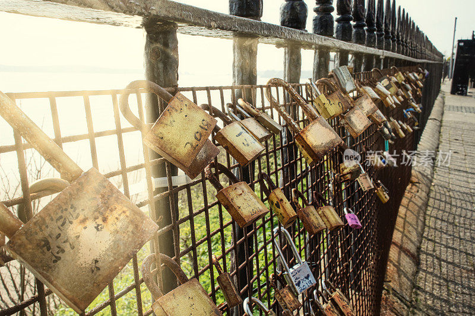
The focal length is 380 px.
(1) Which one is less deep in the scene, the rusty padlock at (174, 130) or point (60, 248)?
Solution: point (60, 248)
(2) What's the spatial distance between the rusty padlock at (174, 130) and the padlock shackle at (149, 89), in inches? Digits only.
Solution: 1.6
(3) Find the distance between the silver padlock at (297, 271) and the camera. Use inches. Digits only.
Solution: 17.2
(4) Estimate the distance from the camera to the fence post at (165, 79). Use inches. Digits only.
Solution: 12.9
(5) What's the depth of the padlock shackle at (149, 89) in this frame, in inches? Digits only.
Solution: 11.1
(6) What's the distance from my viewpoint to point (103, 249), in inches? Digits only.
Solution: 8.9
